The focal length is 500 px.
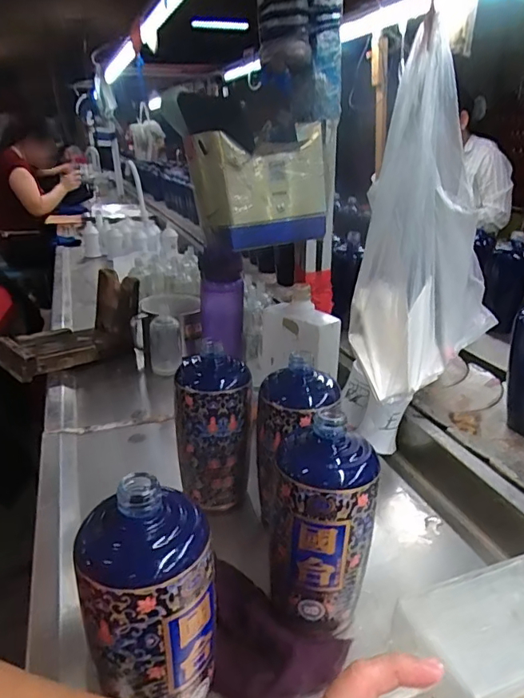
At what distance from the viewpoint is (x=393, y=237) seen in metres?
0.477

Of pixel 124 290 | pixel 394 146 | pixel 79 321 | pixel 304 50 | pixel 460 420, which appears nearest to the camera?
pixel 394 146

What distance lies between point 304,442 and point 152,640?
0.560 feet

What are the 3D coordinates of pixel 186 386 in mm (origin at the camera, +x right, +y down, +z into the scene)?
(-78, 38, 517)

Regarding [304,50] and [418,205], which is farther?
[304,50]

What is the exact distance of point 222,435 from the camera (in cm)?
51.9

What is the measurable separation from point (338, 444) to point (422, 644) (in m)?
0.158

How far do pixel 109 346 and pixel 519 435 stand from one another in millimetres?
699

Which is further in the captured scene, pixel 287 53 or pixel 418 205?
pixel 287 53

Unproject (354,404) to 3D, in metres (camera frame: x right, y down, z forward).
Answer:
(0.134, 0.081, 0.726)

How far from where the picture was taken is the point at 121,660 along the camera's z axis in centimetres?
29.4

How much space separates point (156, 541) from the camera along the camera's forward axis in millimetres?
290

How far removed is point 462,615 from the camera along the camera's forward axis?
388 mm

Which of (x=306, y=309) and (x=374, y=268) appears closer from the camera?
(x=374, y=268)

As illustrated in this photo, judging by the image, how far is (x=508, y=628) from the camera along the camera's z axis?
0.377 m

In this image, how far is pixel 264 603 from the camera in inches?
16.41

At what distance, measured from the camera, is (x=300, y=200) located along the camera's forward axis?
2.045 ft

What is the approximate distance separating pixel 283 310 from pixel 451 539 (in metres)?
0.344

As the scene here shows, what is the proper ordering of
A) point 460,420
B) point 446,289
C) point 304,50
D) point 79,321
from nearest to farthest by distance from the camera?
point 446,289 → point 304,50 → point 460,420 → point 79,321

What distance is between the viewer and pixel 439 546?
52.1cm

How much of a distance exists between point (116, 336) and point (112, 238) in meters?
0.845

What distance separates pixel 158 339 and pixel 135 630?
2.037 ft

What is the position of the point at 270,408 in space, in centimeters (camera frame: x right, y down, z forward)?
(0.8, 5.8, 48.7)
